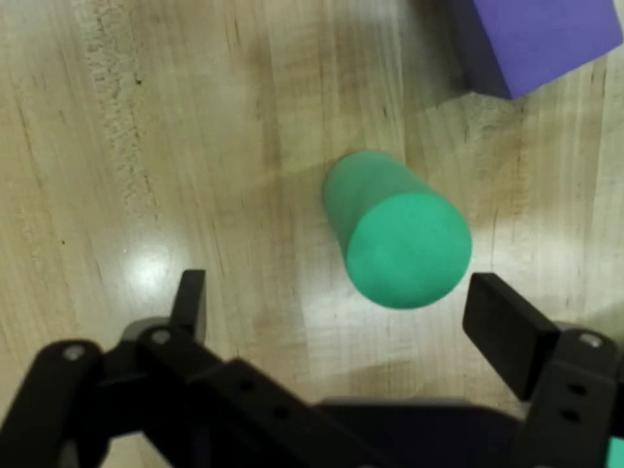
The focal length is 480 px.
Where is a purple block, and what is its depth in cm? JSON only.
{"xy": [526, 39], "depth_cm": 15.7}
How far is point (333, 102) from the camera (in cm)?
20.8
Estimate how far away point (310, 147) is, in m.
0.21
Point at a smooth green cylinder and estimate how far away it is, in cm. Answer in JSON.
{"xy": [402, 233], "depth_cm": 14.3}
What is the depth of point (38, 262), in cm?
24.7
